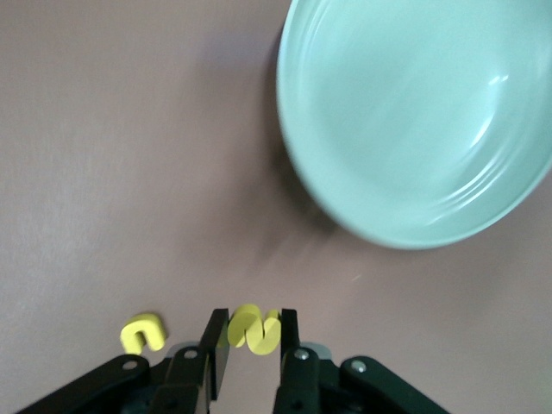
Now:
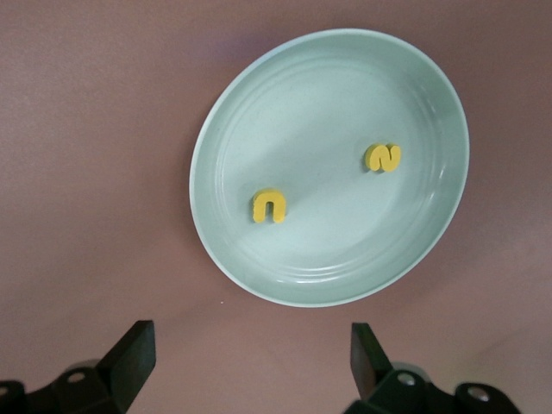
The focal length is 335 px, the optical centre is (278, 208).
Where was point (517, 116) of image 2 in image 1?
out of view
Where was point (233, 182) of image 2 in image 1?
[326, 125]
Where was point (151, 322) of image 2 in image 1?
on the gripper
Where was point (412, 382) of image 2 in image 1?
on the gripper
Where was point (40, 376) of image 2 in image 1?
out of view
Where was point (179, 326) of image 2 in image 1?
[323, 321]
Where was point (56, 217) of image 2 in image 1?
[158, 240]
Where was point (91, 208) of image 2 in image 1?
[190, 215]
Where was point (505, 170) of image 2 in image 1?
out of view
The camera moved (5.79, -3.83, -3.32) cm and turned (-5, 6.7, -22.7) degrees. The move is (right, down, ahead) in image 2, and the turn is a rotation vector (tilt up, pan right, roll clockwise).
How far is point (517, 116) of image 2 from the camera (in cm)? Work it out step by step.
In image 1: out of view, so can't triangulate
Depth by eye: about 26.1 cm
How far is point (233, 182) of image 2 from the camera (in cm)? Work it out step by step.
In image 1: (326, 125)
Lens distortion: small
Without the rotation = (326, 125) rotated by (5, -6.7, 22.7) degrees = (322, 113)
Parallax in x = 322 - 233 = 89 px
Pixels from centre = 322 - 278 = 44 px
Depth = (focal length * move right - pixels from centre * move ahead) / parallax = (335 * 5.79 - 44 * (-3.32)) / 89 = (1939.65 - (-146.08)) / 89 = 2085.73 / 89 = 23.4 cm
